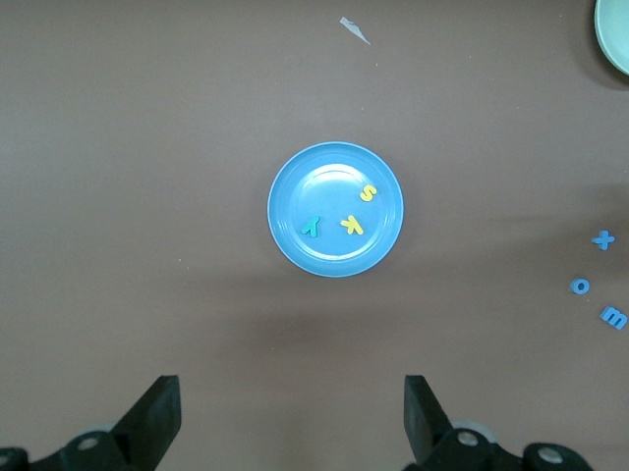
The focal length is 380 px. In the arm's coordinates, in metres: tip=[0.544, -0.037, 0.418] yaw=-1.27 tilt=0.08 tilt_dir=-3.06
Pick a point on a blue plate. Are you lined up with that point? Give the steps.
Blue plate: pixel (335, 196)
Spot straight below the gripper: (315, 235)
Gap right in the image ≈ 0.031 m
Gap up in the image ≈ 0.057 m
Image right, in the arm's axes = (cos(yaw), sin(yaw)) = (cos(-1.27), sin(-1.27)) = (0.296, -0.955)
Image up, in the arm's axes = (-sin(yaw), cos(yaw)) = (0.955, 0.296)
Move = gap right · image right + gap up · image up = 0.031 · (0.296, -0.955) + 0.057 · (0.955, 0.296) = (0.064, -0.013) m
New position = tip + move = (0.544, -0.037) + (0.064, -0.013) = (0.608, -0.050) m
Length of the move = √(0.064² + (-0.013)²) = 0.065 m
Lined up (within 0.02 m)? 0.065 ≥ 0.02, so no
